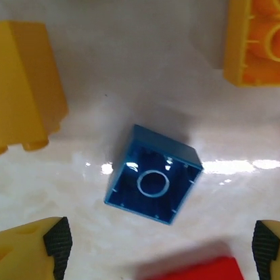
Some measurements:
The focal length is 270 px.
farther from viewpoint the table at (151, 65) vs point (228, 211): point (228, 211)
farther from viewpoint point (220, 108) vs point (130, 266): point (130, 266)
the blue brick at (153, 183) depth from viewpoint: 11.5 cm
point (95, 5) distance from lens: 10.4 cm
point (67, 43) distance from viewpoint: 11.0 cm
point (43, 5) range from camera: 10.5 cm
Distance (point (90, 43), the table at (151, 65)): 2.6 cm
